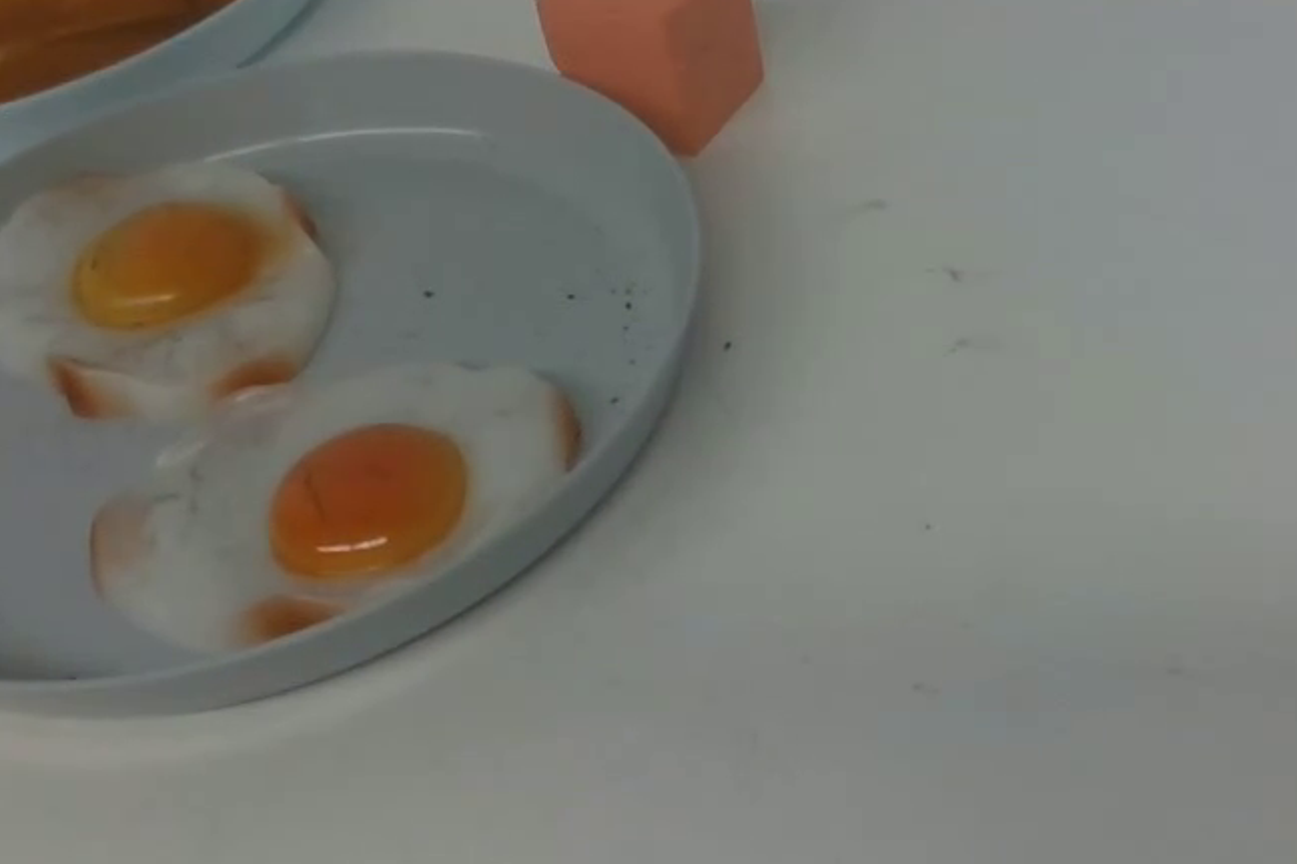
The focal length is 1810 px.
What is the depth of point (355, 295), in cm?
39.7
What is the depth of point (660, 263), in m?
0.386
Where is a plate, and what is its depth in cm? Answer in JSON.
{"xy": [488, 189], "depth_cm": 42.0}
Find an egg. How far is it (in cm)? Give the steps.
Location: (337, 484)
Endpoints: (93, 576), (571, 406)
Size in the image = sqrt((571 - 93)^2 + (576 - 406)^2) = 507 px
Actual size: about 9.2 cm
Depth = focal length * actual size / size in the image = 1810 * 9.2 / 507 = 32.8 cm
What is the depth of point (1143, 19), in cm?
44.7
